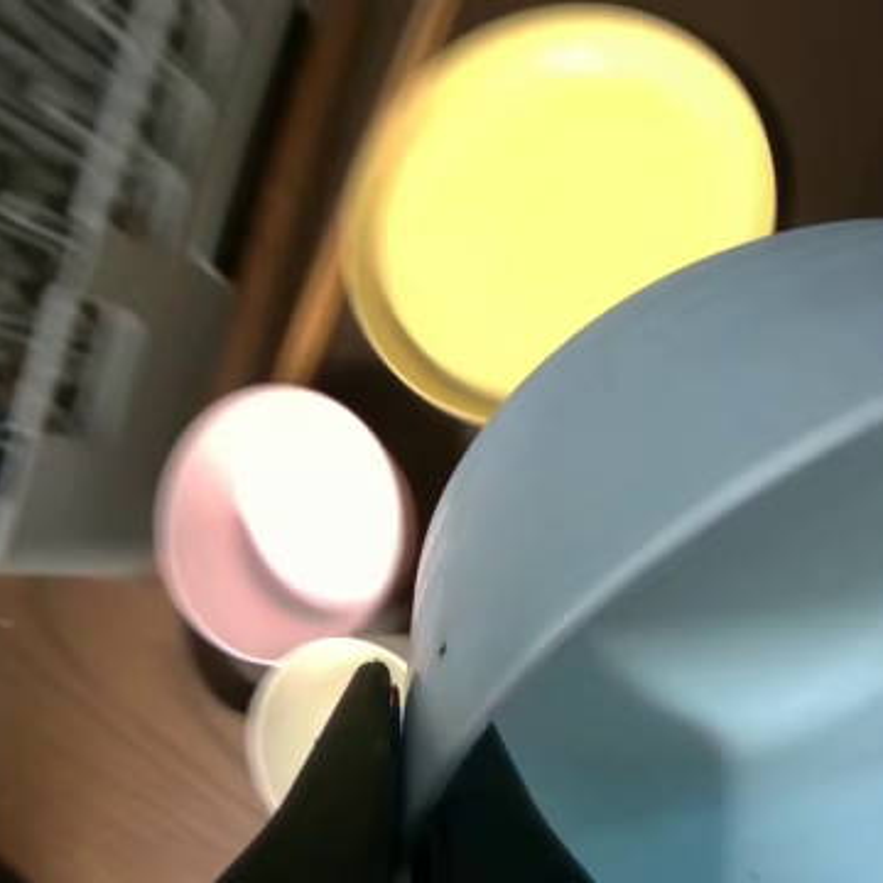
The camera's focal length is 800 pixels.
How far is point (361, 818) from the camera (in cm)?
6.0
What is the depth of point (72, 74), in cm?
47.0
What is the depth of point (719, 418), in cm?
7.2
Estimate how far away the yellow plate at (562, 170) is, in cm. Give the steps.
True size ≈ 18.6 cm
Edges: (355, 308), (722, 64)
Size in pixels = √((722 − 355)² + (308 − 64)²) = 441 px
Distance from the camera = focal length × true size ÷ size in pixels = 800 × 18.6 ÷ 441 = 33.7 cm
